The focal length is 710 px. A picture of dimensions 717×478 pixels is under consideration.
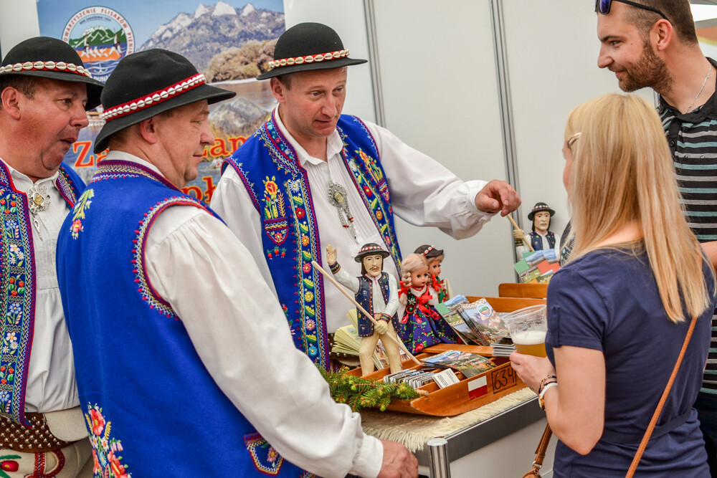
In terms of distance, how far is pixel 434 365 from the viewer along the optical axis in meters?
2.05

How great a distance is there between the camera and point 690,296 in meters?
1.43

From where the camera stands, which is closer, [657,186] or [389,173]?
[657,186]

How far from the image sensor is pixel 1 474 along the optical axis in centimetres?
196

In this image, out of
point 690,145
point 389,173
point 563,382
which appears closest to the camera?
point 563,382

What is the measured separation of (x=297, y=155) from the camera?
8.36 feet

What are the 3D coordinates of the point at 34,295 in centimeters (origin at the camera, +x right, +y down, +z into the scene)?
(-91, 16, 198)

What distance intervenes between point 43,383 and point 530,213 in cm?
280

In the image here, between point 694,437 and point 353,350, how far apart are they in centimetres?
103

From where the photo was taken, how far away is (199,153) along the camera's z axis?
173 centimetres

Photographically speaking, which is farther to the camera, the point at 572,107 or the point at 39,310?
the point at 572,107

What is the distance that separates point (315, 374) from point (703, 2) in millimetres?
3704

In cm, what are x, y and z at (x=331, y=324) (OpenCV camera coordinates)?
(-9, 29, 238)

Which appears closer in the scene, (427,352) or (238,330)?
(238,330)

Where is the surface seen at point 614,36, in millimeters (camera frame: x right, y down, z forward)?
(732, -577, 2018)

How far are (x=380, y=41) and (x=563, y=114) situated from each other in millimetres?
1141

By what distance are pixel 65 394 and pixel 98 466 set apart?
1.37ft

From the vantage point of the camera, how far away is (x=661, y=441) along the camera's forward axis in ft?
4.77

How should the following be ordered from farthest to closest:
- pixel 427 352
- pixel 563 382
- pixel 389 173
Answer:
pixel 389 173 > pixel 427 352 > pixel 563 382

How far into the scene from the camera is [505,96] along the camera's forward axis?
4.09m

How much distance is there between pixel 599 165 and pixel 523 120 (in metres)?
2.74

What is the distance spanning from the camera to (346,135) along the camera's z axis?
106 inches

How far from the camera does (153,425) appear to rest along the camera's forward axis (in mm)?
1512
